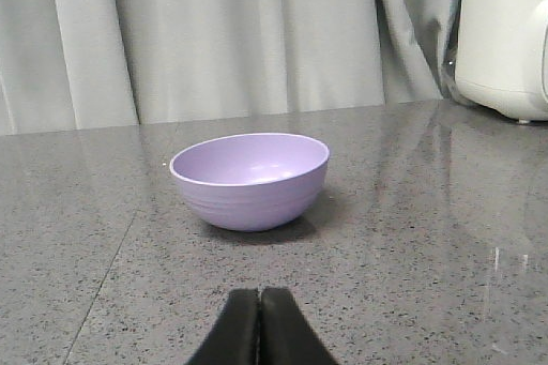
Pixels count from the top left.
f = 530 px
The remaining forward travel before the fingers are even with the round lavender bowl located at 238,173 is 374 mm.
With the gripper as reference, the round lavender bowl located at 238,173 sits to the left.
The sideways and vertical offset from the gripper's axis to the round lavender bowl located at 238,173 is 18 mm left and 91 mm down.
